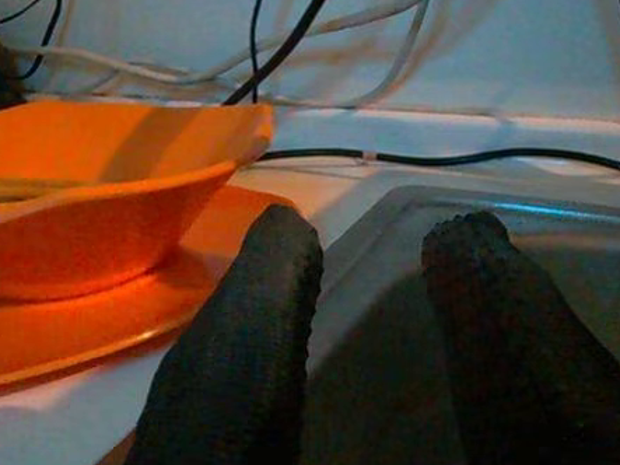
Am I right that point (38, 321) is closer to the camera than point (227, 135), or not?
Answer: yep
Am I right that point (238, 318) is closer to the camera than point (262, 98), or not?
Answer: yep
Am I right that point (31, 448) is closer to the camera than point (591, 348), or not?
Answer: nope
